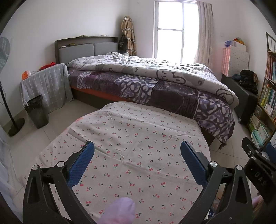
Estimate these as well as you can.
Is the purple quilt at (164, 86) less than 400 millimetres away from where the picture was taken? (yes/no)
No.

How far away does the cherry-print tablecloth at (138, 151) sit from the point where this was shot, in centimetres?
34.4 centimetres.

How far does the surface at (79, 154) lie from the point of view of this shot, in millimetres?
81 millimetres.

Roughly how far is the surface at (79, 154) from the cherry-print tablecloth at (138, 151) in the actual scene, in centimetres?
28.4 centimetres.

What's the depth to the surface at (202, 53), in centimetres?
174.8 centimetres.

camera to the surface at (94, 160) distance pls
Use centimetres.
30.6 centimetres.

